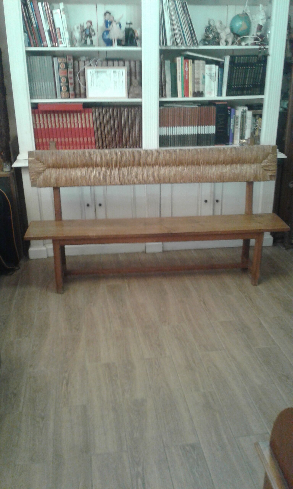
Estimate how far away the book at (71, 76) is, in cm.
331.4
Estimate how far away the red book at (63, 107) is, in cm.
336.6
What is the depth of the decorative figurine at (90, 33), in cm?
314.4
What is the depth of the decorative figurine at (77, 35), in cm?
317.4
